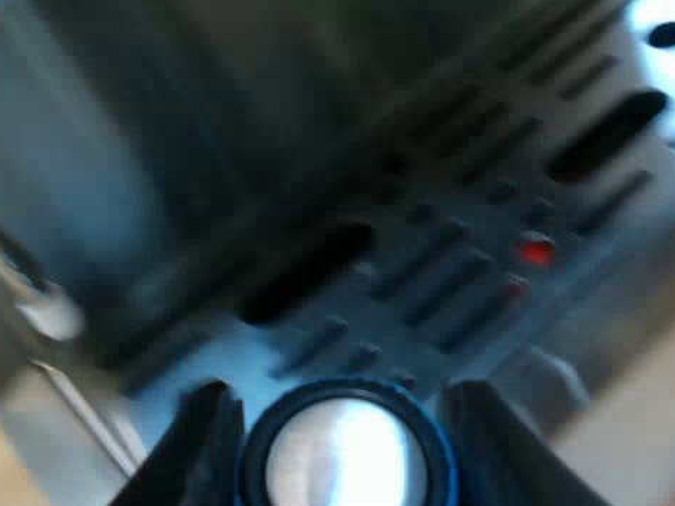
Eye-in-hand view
How far into the scene is the blue tamper at <340, 476>, counting from the camera? Measure in centimeters.

~10.0 centimetres

How far into the scene is pixel <308, 158>, counting from the camera? Measure in centimeters.

~32.8 centimetres

How far into the scene is pixel <121, 35>, counting from the camera? Measure in centimeters.

~25.4 centimetres

How far into the scene is pixel <29, 260>, counting from the camera? Measure in centimeters.

~26.1 centimetres

How far into the scene is pixel <632, 296>, counting from the camera? Measure in centimeters.

~27.4 centimetres

